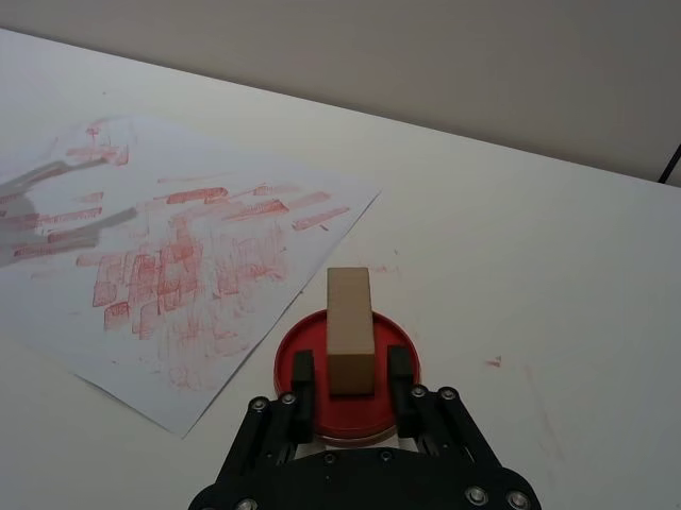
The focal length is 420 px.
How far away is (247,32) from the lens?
16.41 inches

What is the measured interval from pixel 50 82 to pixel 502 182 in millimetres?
443

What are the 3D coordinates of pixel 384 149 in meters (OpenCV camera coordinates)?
(0.034, -0.086, 0.339)

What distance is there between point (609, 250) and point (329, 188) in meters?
0.189

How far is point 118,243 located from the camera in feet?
0.886

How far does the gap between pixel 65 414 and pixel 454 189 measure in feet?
0.890

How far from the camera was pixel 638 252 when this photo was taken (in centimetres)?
26.3

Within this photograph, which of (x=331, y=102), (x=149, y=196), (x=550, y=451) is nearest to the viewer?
(x=550, y=451)

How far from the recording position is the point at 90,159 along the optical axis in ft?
1.075

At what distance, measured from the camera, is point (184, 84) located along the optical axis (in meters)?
0.415

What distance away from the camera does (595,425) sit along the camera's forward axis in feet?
0.635

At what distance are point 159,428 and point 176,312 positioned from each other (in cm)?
6.5

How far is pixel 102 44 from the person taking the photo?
50.1 cm

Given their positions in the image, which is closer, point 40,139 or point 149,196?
point 149,196

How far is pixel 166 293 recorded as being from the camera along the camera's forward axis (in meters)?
0.244

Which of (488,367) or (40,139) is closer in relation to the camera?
(488,367)

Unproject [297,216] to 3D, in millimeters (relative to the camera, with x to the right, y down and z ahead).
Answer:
(-31, -26, 286)

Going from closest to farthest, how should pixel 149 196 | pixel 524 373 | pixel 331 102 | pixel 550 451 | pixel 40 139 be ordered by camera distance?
1. pixel 550 451
2. pixel 524 373
3. pixel 149 196
4. pixel 40 139
5. pixel 331 102

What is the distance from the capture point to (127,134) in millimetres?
351

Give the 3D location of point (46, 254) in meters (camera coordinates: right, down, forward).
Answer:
(-0.189, 0.000, 0.264)

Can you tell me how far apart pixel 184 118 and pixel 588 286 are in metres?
0.341

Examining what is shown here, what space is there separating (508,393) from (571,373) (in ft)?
0.121

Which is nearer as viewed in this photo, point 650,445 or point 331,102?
point 650,445
